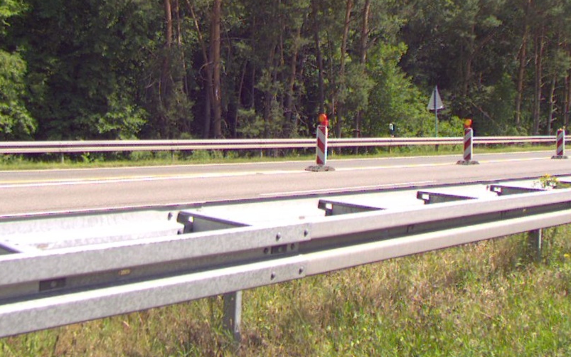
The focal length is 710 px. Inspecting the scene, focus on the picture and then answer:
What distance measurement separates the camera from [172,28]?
102 ft

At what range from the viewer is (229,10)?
3653 centimetres

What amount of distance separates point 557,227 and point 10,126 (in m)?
20.9

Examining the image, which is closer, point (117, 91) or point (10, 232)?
point (10, 232)

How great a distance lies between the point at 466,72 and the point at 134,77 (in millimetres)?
29196

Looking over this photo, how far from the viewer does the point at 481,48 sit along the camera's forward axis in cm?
5044

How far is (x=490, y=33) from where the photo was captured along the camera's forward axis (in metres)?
53.3

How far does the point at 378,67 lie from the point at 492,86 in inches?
513

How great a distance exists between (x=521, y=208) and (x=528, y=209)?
17 cm

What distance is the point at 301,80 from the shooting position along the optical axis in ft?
138

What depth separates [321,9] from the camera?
120 feet

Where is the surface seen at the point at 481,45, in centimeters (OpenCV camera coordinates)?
(1294, -866, 4960)

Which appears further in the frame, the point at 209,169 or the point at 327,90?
the point at 327,90

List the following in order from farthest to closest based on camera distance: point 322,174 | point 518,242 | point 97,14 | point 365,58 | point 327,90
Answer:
point 327,90, point 365,58, point 97,14, point 322,174, point 518,242

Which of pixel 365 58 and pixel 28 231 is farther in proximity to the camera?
pixel 365 58

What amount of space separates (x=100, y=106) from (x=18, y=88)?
3.43 m

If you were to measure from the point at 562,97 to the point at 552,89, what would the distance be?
10033 mm

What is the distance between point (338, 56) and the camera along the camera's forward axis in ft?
122

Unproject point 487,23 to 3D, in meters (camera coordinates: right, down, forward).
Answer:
(12.83, -9.71, 47.64)

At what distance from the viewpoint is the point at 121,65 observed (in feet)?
97.4

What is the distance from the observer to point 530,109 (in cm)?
6188

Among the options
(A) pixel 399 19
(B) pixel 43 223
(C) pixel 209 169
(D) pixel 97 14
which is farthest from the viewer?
(A) pixel 399 19

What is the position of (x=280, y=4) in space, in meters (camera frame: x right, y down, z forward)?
(-0.27, -7.32, 30.83)
